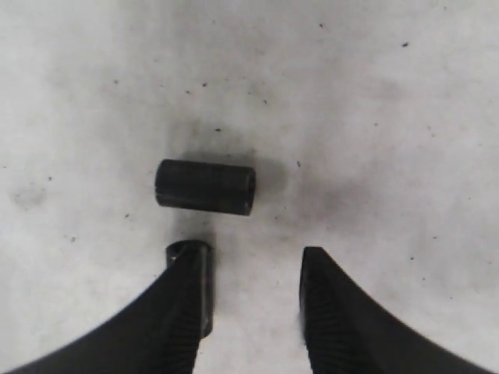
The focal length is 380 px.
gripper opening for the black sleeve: 0.02 m.
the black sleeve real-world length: 0.04 m.
